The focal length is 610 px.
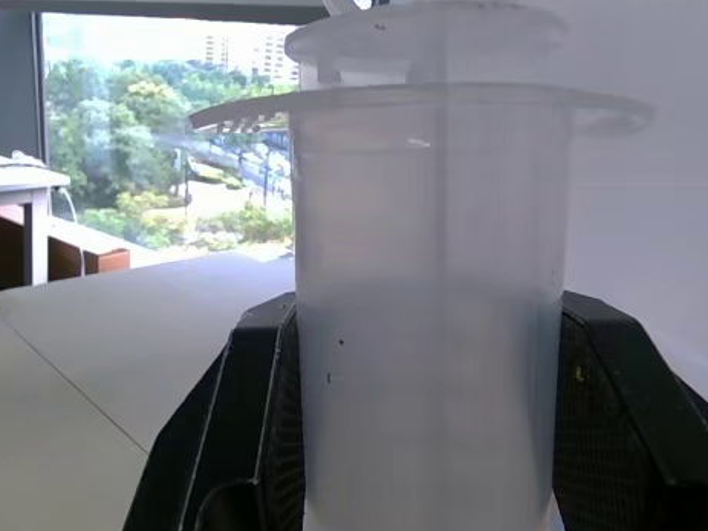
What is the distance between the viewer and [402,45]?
75 mm

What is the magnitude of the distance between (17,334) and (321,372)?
0.54 m

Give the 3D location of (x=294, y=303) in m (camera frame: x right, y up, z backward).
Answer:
(-0.009, -0.006, -0.090)

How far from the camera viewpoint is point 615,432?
0.217 ft

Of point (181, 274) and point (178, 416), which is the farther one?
point (181, 274)

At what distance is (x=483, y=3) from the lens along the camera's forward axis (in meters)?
0.07

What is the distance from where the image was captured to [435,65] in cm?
7.5

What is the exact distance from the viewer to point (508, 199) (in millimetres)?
74

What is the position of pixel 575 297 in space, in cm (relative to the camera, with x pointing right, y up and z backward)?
(3.1, -0.5, -8.6)

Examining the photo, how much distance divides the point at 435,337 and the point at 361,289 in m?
0.01

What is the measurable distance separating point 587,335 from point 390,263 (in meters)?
0.03

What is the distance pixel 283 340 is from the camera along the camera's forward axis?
0.08 m

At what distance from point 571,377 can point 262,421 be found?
4.0 centimetres

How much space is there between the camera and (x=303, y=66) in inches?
3.18

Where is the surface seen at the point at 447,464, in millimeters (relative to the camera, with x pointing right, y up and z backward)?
(12, -27, -81)

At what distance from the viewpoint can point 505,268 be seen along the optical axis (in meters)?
0.07

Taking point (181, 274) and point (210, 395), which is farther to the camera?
point (181, 274)

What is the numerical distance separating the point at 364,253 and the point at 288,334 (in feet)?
0.05

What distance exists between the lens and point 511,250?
0.07 metres

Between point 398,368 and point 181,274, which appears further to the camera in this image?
point 181,274
